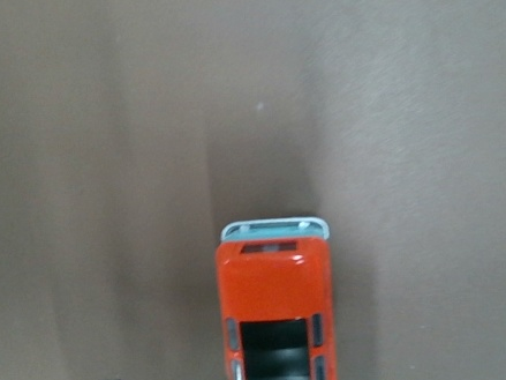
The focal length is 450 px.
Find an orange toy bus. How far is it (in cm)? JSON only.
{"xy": [274, 276], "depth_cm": 17.0}
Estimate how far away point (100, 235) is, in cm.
22.4
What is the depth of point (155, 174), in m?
0.22
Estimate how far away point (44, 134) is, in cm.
21.5
